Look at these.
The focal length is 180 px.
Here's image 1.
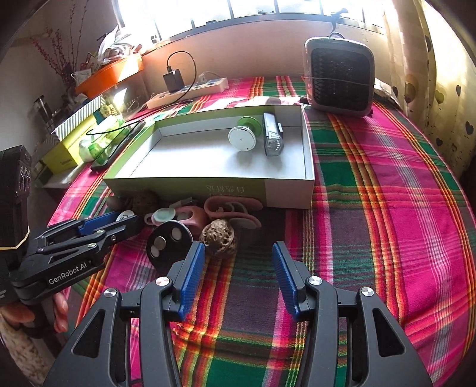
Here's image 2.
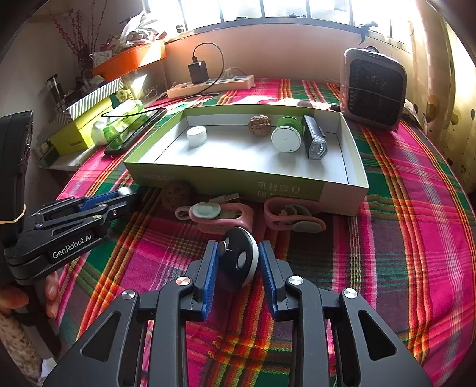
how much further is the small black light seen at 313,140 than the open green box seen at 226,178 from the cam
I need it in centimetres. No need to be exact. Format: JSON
{"result_cm": 2}
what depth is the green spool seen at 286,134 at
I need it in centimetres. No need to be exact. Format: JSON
{"result_cm": 18}
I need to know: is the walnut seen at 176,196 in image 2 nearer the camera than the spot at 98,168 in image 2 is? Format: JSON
{"result": true}
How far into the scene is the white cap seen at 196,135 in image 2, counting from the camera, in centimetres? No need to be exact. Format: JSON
{"result_cm": 22}
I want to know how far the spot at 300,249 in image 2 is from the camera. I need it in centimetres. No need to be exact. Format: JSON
{"result_cm": 13}
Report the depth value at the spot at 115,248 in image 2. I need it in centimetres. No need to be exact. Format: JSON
{"result_cm": 15}
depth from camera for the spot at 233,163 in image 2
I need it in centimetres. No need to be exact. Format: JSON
{"result_cm": 20}
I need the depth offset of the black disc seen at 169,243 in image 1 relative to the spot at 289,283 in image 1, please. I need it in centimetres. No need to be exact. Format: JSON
{"result_cm": 6}
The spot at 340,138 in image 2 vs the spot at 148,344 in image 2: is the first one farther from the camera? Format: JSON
{"result": true}
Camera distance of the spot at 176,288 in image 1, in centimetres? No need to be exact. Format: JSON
{"result_cm": 7}
